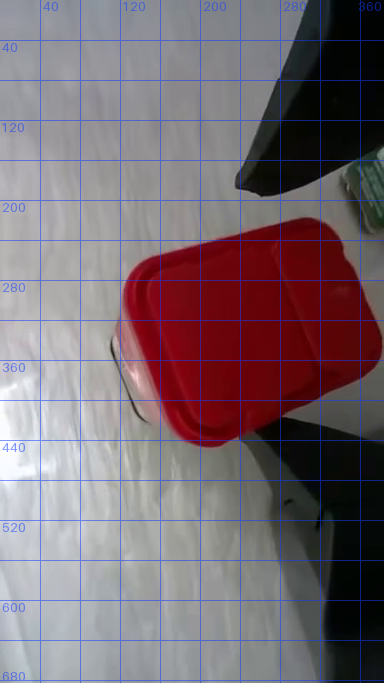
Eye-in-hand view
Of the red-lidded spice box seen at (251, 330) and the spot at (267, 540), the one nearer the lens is the red-lidded spice box seen at (251, 330).
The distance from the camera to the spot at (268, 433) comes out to 3 inches.
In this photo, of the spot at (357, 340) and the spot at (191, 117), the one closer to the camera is the spot at (357, 340).
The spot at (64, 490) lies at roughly 5 inches from the camera.
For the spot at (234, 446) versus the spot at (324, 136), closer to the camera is the spot at (324, 136).
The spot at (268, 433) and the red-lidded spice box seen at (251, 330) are 1 inch apart.
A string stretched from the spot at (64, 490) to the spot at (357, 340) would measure 5 inches.
